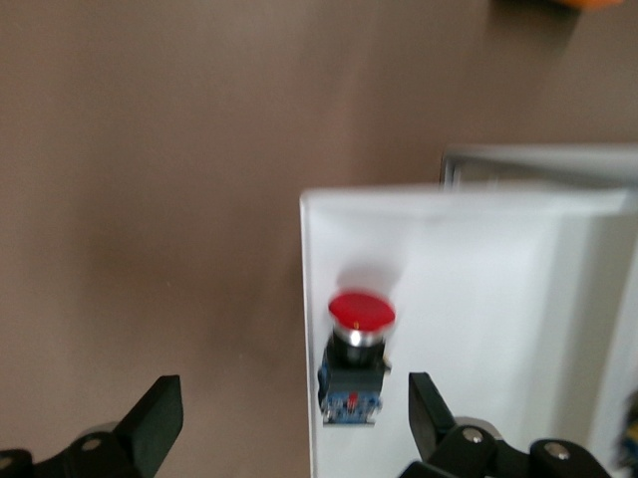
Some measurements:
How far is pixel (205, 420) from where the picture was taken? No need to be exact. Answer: 44 cm.
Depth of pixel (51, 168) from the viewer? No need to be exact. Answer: 34 cm.
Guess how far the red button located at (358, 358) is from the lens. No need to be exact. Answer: 21 cm.
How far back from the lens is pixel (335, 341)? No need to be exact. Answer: 21 cm.
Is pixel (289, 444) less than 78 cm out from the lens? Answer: Yes.
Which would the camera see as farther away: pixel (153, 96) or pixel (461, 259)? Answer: Pixel (153, 96).
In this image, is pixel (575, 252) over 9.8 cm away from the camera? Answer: Yes.
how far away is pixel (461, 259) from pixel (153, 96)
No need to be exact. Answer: 28 cm.
